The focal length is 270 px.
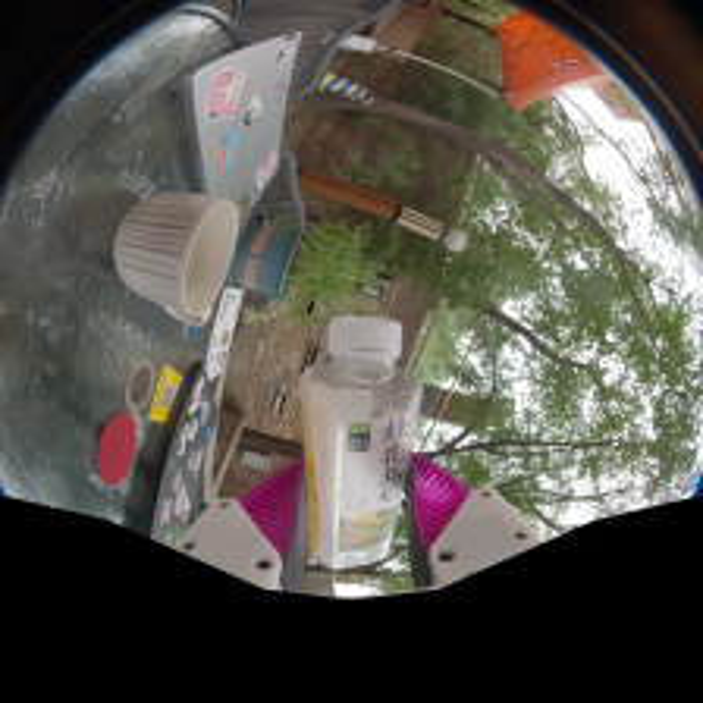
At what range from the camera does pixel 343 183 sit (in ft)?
6.993

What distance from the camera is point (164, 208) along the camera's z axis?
14.4 centimetres

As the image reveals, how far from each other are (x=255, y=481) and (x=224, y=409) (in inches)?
60.24

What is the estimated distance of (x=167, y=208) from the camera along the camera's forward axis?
144mm

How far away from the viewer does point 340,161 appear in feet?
8.435

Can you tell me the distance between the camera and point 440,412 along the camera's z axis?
4015mm

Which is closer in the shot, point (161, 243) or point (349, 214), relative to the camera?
point (161, 243)

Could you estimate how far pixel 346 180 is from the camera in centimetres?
217.5

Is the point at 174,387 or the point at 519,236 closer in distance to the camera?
the point at 174,387

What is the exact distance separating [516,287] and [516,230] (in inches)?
27.76

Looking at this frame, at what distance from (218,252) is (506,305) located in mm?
3423

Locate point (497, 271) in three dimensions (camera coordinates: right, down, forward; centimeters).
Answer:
(167.5, -91.1, 277.7)

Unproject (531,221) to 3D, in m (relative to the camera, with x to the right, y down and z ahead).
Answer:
(2.229, -1.603, 2.579)

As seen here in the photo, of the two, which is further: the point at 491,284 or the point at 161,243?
the point at 491,284

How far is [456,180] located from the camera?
2459 millimetres

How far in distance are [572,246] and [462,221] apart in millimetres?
1781

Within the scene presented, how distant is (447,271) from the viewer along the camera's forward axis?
2772mm

